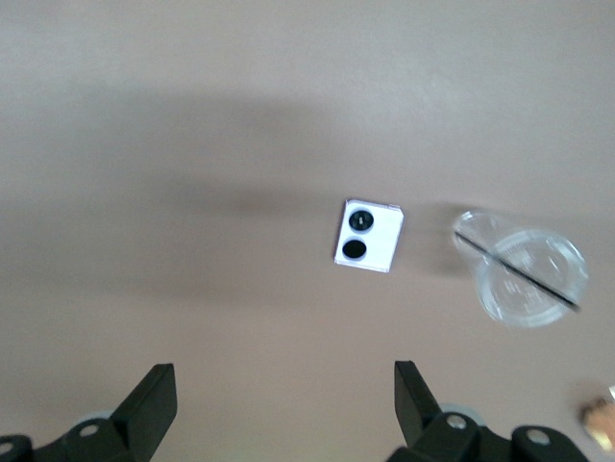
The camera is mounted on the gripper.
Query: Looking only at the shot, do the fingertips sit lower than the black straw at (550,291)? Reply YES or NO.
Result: YES
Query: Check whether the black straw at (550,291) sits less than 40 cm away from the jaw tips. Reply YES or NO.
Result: YES
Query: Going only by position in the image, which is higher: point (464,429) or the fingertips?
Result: the fingertips
